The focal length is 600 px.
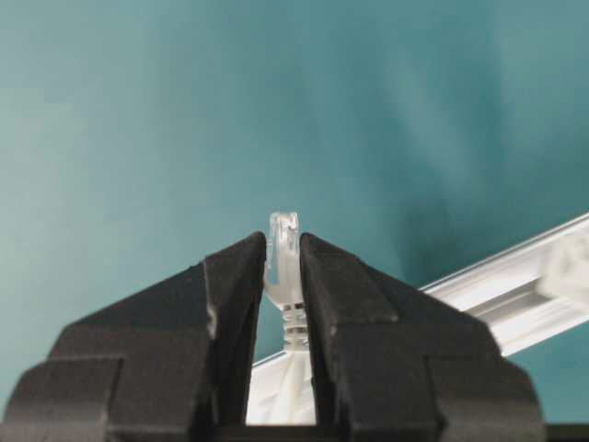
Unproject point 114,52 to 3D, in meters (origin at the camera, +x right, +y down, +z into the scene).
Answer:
(-0.074, -0.074, 0.250)

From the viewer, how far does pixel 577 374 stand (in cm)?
22.0

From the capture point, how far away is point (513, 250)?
0.216 meters

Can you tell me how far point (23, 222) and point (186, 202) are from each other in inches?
2.78

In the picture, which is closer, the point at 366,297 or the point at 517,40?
the point at 366,297

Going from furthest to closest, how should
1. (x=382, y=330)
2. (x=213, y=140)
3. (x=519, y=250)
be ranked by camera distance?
(x=213, y=140) > (x=519, y=250) > (x=382, y=330)

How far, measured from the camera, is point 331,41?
238 mm

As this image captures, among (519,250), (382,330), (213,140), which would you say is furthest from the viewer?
(213,140)

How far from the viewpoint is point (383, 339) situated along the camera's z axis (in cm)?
8.1

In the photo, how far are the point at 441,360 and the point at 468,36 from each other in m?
0.187

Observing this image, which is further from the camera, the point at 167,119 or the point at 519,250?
the point at 167,119

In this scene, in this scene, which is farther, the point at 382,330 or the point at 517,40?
the point at 517,40

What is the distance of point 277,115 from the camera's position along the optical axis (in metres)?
0.240

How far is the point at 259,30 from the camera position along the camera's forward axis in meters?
0.242

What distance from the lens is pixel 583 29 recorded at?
0.742ft

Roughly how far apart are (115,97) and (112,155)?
0.024 m

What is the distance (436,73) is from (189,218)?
0.113 metres

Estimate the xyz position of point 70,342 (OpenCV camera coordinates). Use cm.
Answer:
(-2.9, 1.5, 7.8)

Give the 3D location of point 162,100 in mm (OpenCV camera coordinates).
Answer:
(-53, -53, 246)

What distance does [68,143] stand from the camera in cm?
25.0

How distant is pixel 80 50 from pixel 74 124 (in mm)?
32

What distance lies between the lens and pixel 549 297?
203 millimetres

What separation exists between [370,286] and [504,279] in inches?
4.94
